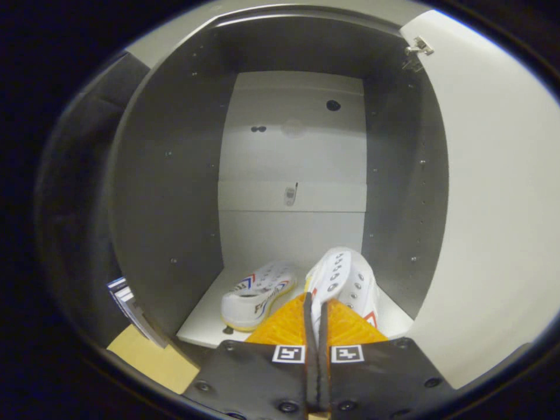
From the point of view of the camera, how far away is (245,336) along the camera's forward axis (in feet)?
0.647

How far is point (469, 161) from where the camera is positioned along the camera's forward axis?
0.112 metres

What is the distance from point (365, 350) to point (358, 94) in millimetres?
573

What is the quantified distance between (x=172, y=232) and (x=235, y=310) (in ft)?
0.471

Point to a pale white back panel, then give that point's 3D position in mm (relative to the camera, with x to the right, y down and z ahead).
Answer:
(293, 227), at (29, 46, 427)

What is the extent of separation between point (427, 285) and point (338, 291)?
0.151m

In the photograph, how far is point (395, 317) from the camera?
0.675 ft

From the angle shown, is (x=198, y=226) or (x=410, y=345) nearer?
(x=410, y=345)

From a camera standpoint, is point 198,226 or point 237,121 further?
point 237,121

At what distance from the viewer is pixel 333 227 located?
422mm

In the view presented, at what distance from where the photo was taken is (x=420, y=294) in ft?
0.601

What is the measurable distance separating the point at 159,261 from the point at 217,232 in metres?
0.219

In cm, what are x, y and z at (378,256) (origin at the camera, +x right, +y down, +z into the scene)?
(19.3, 10.8, 33.5)

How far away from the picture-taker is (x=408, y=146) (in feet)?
0.765

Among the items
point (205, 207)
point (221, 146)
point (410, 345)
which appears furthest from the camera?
point (221, 146)

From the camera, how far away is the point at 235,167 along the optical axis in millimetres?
418

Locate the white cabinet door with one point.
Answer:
(500, 204)

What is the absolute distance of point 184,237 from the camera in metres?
0.271

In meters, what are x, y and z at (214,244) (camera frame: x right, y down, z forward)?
(-0.146, 0.082, 0.397)
